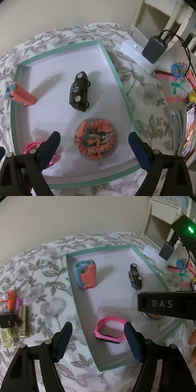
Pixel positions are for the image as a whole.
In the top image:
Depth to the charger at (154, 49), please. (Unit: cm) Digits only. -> 16.6
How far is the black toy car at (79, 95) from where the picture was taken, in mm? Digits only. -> 145
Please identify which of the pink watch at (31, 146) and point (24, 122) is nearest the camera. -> pink watch at (31, 146)
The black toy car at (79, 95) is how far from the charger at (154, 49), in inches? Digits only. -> 7.8
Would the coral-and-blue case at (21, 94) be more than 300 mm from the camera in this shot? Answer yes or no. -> No.
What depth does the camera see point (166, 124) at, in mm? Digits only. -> 176
